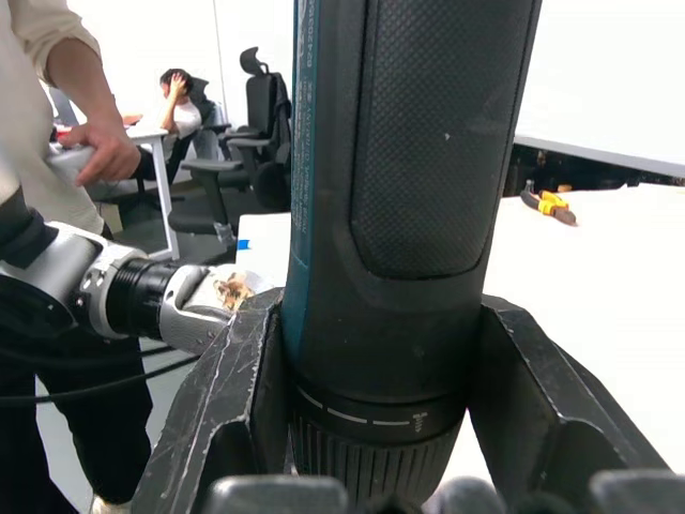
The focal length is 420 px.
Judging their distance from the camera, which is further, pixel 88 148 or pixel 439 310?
pixel 88 148

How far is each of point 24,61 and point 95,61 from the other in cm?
9.3

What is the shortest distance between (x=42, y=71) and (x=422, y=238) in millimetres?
780

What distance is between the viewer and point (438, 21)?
0.055 meters

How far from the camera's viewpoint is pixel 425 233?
0.207ft

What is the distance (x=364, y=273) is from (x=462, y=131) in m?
0.025

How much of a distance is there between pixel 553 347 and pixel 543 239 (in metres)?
0.564

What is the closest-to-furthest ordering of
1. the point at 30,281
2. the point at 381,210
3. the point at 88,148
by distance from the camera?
the point at 381,210, the point at 30,281, the point at 88,148

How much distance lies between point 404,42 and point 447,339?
4.7cm

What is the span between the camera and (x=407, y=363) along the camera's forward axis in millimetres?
71

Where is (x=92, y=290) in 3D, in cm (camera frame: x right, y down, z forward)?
(-15.8, 2.3, 26.2)

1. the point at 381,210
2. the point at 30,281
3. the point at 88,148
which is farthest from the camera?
the point at 88,148

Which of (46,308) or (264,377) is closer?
(264,377)

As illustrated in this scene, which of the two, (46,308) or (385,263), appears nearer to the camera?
(385,263)

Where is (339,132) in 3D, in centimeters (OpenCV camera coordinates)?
(-0.1, -1.8, 6.1)

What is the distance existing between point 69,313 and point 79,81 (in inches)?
20.47

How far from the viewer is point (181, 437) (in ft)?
0.187

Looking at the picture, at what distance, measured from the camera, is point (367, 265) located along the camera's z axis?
2.55 inches

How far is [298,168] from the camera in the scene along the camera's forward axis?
67 millimetres

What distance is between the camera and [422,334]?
0.229 feet

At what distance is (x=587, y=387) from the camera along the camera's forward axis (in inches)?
2.43

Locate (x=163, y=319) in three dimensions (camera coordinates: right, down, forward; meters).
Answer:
(-0.109, 0.039, 0.252)

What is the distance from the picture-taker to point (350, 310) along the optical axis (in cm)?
6.8
